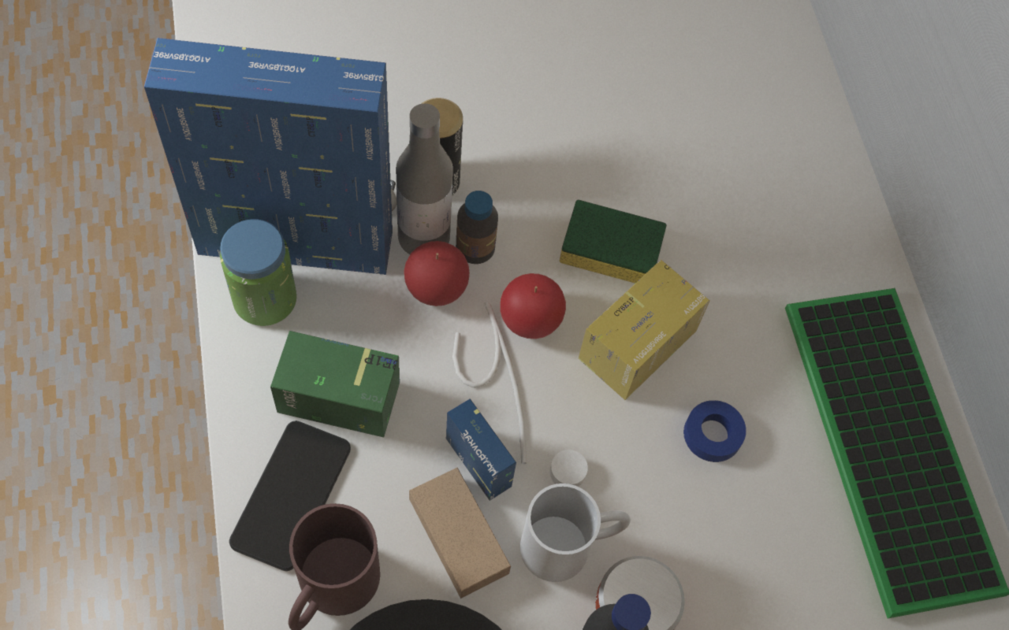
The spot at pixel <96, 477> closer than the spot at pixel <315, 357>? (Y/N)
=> N.
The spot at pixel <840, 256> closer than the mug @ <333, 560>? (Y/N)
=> N.
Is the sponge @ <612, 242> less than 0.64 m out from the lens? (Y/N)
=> N.
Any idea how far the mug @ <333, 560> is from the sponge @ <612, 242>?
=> 0.47 m.
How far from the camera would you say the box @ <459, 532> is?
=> 1.24 m.
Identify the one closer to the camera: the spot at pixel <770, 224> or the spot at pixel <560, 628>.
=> The spot at pixel <560, 628>.
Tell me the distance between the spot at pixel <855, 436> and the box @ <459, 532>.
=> 0.44 m.
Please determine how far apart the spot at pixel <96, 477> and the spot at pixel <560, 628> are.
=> 1.01 m.
